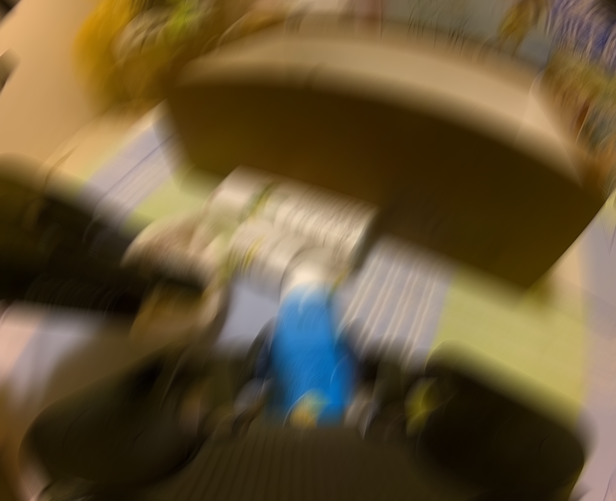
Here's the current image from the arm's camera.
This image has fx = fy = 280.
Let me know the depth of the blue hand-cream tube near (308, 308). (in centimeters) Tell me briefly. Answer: I'd say 14.0 centimetres.
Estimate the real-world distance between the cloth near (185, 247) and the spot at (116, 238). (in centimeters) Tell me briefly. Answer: Just about 5.0 centimetres.
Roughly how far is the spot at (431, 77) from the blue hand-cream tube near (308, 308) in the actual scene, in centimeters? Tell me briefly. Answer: Roughly 33.1 centimetres in a straight line.
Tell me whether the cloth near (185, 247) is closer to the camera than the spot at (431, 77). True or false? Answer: True.
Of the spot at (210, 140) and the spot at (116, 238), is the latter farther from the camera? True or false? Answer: False.
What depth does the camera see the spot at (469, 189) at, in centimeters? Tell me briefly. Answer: About 13.9 centimetres from the camera.
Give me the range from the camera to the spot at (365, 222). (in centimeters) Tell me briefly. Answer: Around 19.5 centimetres.
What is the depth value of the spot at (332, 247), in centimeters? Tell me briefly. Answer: I'd estimate 18.3 centimetres.
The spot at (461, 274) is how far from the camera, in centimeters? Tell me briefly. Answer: 19.4 centimetres or so.
